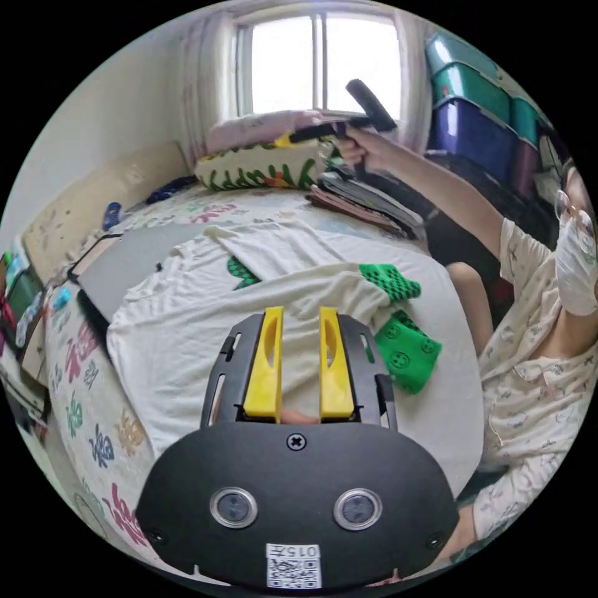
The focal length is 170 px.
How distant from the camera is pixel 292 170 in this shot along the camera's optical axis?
1512mm

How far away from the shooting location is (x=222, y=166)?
1.662 m

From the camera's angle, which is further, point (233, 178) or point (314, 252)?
point (233, 178)

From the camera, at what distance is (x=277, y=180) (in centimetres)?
166.1

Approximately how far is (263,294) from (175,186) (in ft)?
12.297

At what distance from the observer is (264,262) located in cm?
69.4

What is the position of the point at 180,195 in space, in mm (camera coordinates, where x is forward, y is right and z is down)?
(2156, -2029, -1829)

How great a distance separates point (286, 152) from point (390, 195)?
122.5 cm

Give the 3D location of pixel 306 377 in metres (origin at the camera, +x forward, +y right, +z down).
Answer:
(0.402, 0.011, 0.177)

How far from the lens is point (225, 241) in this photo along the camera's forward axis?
807 millimetres

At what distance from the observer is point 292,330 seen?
18.53 inches

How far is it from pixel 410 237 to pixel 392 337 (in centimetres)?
95.0

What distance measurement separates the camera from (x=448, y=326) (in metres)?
0.504

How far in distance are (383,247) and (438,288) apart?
0.341 m

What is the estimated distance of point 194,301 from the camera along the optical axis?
0.572 m

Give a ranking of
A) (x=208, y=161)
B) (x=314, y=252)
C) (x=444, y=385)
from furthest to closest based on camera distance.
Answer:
(x=208, y=161) → (x=314, y=252) → (x=444, y=385)

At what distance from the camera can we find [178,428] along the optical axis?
30.6cm

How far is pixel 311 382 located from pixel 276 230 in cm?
76.6

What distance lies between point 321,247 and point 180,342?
0.666 metres

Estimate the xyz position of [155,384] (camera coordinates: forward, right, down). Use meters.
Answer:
(0.369, -0.426, 0.233)

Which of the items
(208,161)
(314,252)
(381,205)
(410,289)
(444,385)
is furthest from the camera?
(208,161)

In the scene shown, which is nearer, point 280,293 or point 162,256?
point 280,293

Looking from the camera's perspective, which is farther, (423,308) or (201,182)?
(201,182)
